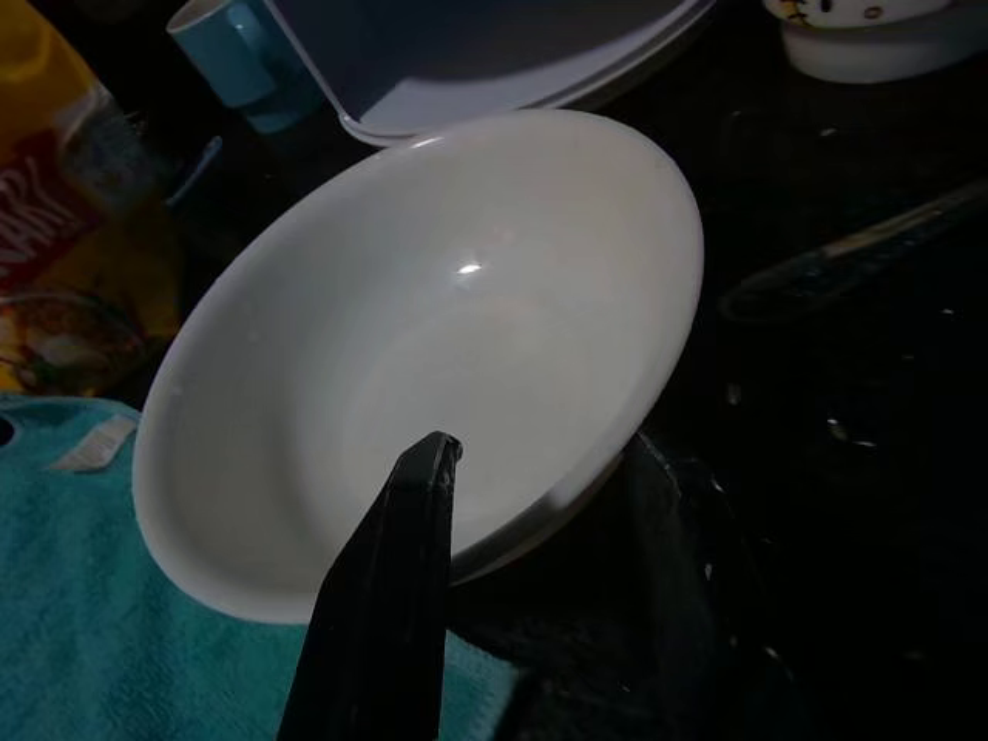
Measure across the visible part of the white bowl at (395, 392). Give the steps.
Physical size ≈ 14.5 cm
Edge pixels: (215, 609), (619, 124)
Apparent size = √((619 − 215)² + (609 − 124)²) = 631 px
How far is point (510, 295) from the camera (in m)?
0.191
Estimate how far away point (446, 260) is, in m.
0.202
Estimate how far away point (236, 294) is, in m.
0.187
